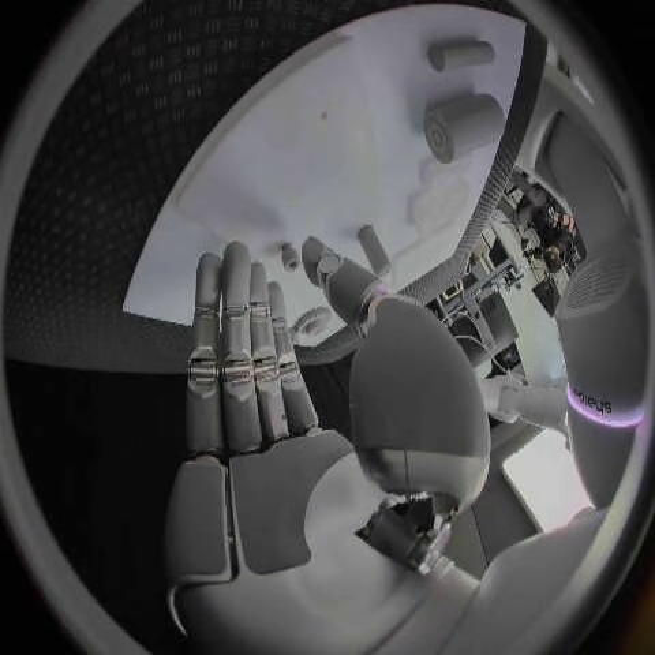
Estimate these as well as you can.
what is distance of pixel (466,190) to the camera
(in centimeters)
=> Somewhere near 17.1 cm.
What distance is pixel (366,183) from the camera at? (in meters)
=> It's 0.121 m away.
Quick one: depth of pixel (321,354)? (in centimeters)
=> About 57.5 cm from the camera.
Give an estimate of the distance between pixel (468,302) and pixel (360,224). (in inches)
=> ~51.3 in
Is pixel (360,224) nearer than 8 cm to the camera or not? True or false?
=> False
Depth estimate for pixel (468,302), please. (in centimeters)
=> Its depth is about 102.3 cm.
